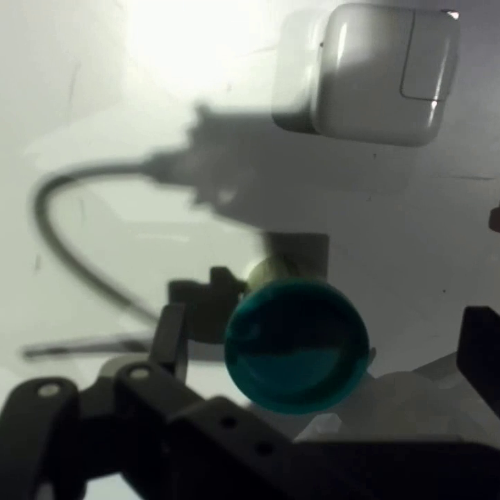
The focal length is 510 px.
Query: How far does the camera sit from the teal-lidded green cup?
A) 17.8cm
B) 8.3cm
Result: A
Query: From this photo, how wide is the teal-lidded green cup?
A) 5.0cm
B) 1.8cm
C) 8.4cm
D) 3.0cm
Result: A
